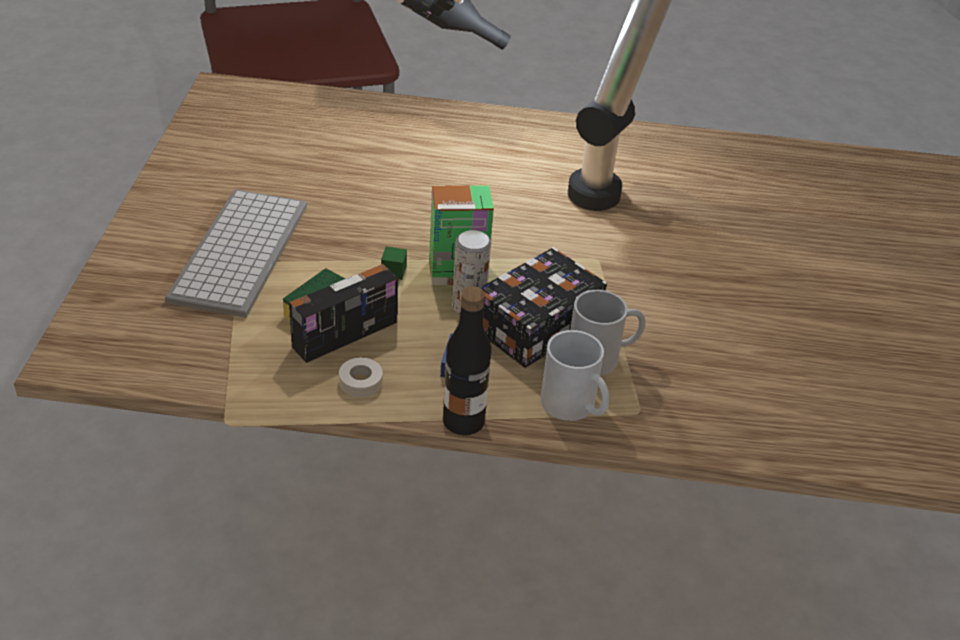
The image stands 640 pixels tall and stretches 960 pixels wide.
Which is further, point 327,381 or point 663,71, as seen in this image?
point 663,71

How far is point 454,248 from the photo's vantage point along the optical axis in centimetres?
181.6

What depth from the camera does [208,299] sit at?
5.831 ft

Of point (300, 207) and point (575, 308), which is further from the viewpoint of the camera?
point (300, 207)

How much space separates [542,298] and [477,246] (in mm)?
123

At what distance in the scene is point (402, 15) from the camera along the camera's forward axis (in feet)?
13.222

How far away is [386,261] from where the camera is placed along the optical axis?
1.847 meters

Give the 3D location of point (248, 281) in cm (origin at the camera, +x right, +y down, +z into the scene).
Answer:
(-36.0, -6.0, 181.5)

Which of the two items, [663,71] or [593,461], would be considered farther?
[663,71]

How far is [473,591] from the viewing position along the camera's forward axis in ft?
7.375

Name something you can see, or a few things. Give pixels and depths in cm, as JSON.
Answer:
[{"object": "mug", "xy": [605, 333], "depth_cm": 167.0}, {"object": "can", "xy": [470, 263], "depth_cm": 173.4}]

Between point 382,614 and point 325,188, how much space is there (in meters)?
0.804

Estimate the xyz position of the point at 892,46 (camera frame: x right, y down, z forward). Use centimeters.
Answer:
(144.2, -95.6, 407.8)

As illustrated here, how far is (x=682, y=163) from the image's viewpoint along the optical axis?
2177 millimetres

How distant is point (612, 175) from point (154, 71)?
6.894 feet

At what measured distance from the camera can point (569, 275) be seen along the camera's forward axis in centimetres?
177.5

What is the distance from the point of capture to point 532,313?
170.2cm

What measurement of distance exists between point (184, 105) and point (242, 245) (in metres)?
0.483
